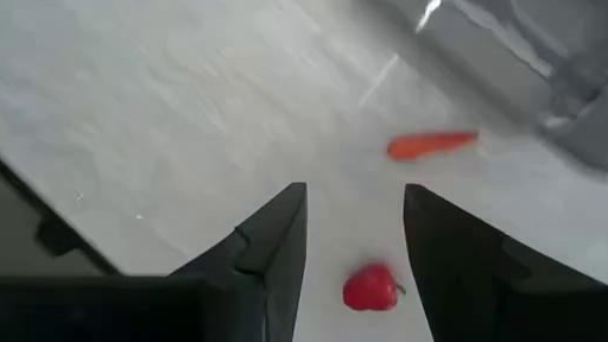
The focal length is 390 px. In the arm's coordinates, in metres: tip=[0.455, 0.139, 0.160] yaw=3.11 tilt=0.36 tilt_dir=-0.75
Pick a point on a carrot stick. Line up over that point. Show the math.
Carrot stick: at (432, 144)
Where the gripper would land: (402, 131)
Offset right in the picture ≈ 0.020 m
Offset up in the picture ≈ -0.006 m
Picture right, in the arm's axes = (cos(yaw), sin(yaw)) = (cos(3.11), sin(3.11)) = (-1.000, 0.032)
Picture up, in the arm's axes = (-sin(yaw), cos(yaw)) = (-0.032, -1.000)
Move = offset right × picture right + offset up × picture up = 0.020 × (-1.000, 0.032) + (-0.006) × (-0.032, -1.000) = (-0.020, 0.007) m
New position = tip + move = (0.455, 0.139) + (-0.020, 0.007) = (0.435, 0.146) m
Length of the move = √((-0.020)² + 0.007²) = 0.021 m
Lined up before moving (within 0.02 m)? 0.021 ≥ 0.02, so no
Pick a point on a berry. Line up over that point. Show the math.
Berry: at (371, 287)
Where the gripper would land: (402, 131)
Offset right in the picture ≈ -0.015 m
Offset up in the picture ≈ -0.100 m
Picture right, in the arm's axes = (cos(yaw), sin(yaw)) = (cos(3.11), sin(3.11)) = (-1.000, 0.032)
Picture up, in the arm's axes = (-sin(yaw), cos(yaw)) = (-0.032, -1.000)
Move = offset right × picture right + offset up × picture up = -0.015 × (-1.000, 0.032) + (-0.100) × (-0.032, -1.000) = (0.018, 0.100) m
New position = tip + move = (0.455, 0.139) + (0.018, 0.100) = (0.473, 0.239) m
Length of the move = √(0.018² + 0.100²) = 0.102 m
Lined up before moving (within 0.02 m)? 0.102 ≥ 0.02, so no
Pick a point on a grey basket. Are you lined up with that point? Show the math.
Grey basket: at (534, 11)
Where the gripper would land: (402, 131)
Offset right in the picture ≈ 0.078 m
Offset up in the picture ≈ 0.076 m
Picture right, in the arm's axes = (cos(yaw), sin(yaw)) = (cos(3.11), sin(3.11)) = (-1.000, 0.032)
Picture up, in the arm's axes = (-sin(yaw), cos(yaw)) = (-0.032, -1.000)
Move = offset right × picture right + offset up × picture up = 0.078 × (-1.000, 0.032) + 0.076 × (-0.032, -1.000) = (-0.080, -0.074) m
New position = tip + move = (0.455, 0.139) + (-0.080, -0.074) = (0.375, 0.065) m
Length of the move = √((-0.080)² + (-0.074)²) = 0.109 m
Lined up (within 0.02 m)? 0.109 ≥ 0.02, so no
